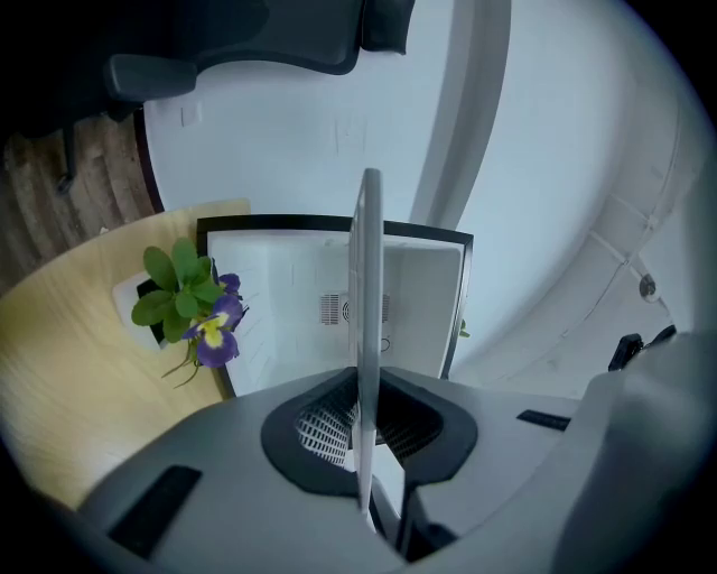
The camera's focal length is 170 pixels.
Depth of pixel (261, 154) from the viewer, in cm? It's about 47.2 cm away.
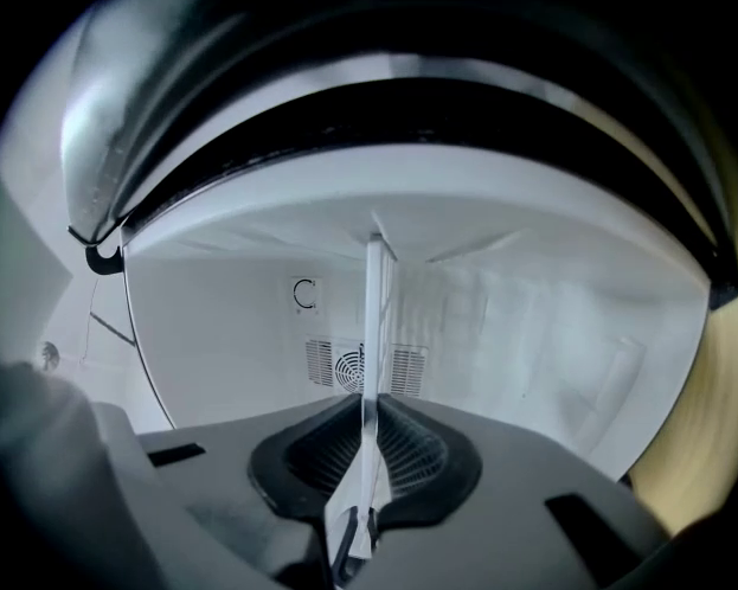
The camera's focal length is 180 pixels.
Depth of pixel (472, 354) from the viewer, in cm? It's about 22.6 cm away.
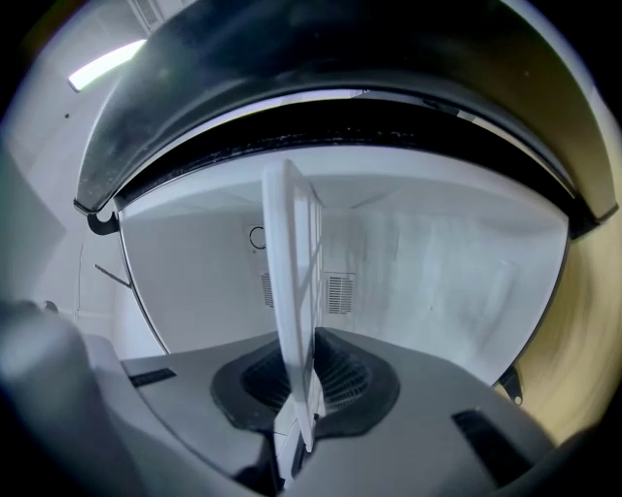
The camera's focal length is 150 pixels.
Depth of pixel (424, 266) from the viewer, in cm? It's about 23.0 cm away.
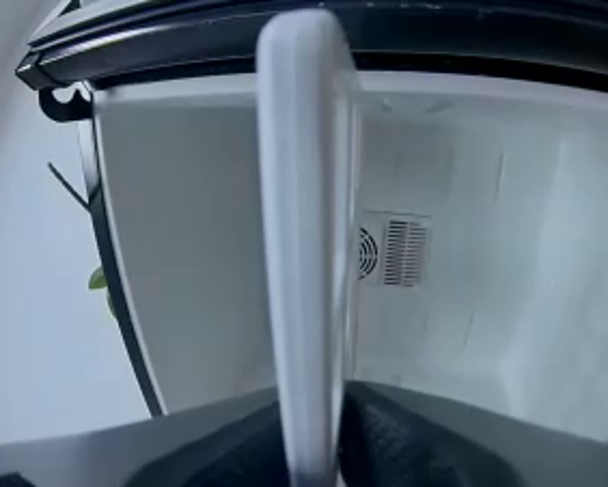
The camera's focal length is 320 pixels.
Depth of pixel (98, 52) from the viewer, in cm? It's about 14.5 cm away.
